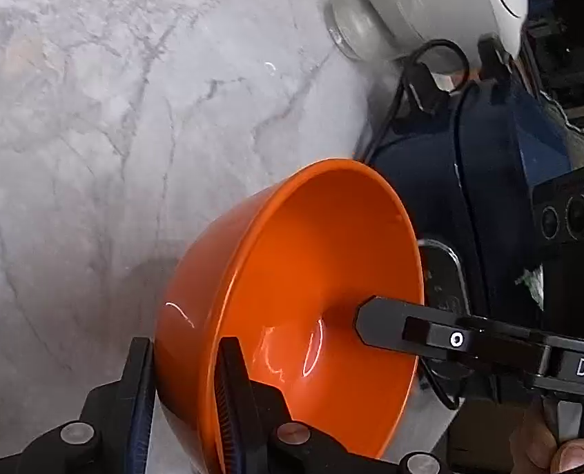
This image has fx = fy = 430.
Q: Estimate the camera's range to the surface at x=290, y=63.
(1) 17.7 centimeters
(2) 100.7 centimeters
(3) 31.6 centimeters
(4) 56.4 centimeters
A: 3
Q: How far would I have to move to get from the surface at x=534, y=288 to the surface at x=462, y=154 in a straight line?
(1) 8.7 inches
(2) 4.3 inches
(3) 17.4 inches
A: 2
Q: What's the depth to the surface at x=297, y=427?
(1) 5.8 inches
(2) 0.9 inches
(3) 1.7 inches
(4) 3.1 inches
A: 4
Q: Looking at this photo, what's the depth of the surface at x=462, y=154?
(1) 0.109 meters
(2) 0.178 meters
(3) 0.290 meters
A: 3
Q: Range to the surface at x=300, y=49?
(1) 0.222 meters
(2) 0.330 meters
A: 2
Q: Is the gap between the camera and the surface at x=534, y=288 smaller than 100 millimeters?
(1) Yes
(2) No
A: 2
